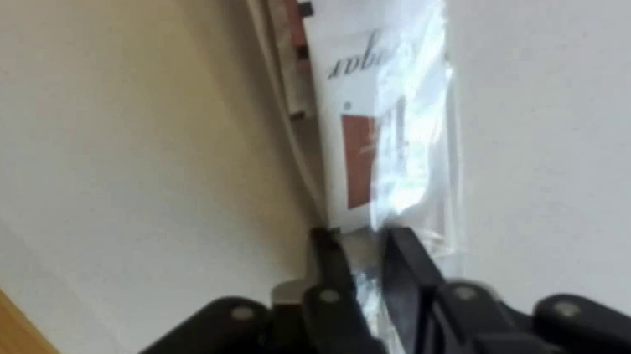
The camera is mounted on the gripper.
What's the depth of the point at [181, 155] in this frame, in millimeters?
About 165 mm from the camera.
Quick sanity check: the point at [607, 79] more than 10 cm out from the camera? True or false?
true
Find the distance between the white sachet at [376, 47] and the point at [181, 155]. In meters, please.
It comes to 0.059 m.
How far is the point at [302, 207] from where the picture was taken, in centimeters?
I'd say 17.0 cm.
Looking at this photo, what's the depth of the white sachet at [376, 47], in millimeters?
Maybe 149 mm.
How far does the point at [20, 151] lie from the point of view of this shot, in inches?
It's roughly 6.3 in from the lens.
